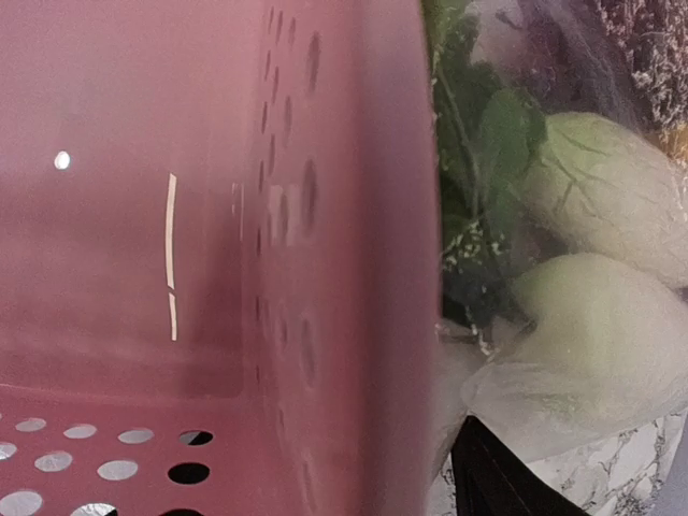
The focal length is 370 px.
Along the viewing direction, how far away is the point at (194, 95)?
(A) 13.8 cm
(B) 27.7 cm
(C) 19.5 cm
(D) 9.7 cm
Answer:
(D)
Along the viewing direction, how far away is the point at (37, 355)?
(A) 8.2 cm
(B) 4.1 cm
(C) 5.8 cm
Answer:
(A)
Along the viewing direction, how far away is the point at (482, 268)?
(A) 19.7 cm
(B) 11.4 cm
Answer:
(B)
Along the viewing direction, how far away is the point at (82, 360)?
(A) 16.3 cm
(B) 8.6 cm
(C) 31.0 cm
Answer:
(B)
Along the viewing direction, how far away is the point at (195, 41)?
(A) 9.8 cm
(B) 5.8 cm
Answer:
(A)
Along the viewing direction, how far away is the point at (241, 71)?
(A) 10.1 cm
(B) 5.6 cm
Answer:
(A)
